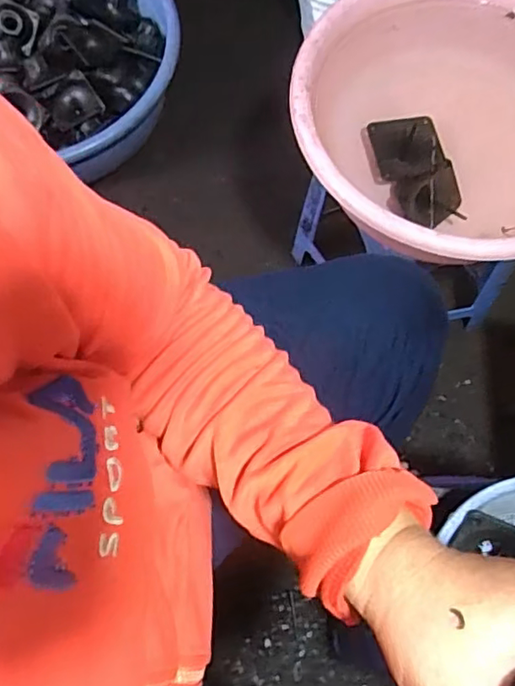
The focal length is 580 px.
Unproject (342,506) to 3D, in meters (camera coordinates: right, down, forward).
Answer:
(0.037, 0.070, 0.247)

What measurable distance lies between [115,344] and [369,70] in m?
0.687

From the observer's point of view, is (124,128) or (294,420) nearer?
(294,420)

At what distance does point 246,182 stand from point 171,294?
3.963ft

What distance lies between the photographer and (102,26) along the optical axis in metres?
1.257

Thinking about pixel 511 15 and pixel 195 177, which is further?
pixel 195 177

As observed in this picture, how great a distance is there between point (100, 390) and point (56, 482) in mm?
46

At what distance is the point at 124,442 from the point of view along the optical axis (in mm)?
243

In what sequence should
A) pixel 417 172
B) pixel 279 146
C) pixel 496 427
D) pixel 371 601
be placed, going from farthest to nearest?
1. pixel 279 146
2. pixel 496 427
3. pixel 417 172
4. pixel 371 601

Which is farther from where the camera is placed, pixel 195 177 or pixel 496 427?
pixel 195 177

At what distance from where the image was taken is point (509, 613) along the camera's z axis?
0.209 meters

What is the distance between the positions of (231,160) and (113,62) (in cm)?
36.9

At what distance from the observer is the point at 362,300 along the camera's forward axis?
1.627 feet

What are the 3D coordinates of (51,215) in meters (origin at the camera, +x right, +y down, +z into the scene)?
(-0.069, -0.043, 0.198)

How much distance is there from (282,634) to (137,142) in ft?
3.222

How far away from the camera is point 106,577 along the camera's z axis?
8.62 inches

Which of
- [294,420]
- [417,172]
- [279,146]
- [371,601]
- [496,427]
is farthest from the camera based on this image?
[279,146]

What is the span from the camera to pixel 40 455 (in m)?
0.188

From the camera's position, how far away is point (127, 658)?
0.751 feet

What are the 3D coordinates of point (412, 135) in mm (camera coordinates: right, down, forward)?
(199, -266, 725)

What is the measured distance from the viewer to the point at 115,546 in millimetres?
222

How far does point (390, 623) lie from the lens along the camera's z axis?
0.227 metres

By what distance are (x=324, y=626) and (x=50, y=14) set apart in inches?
52.89
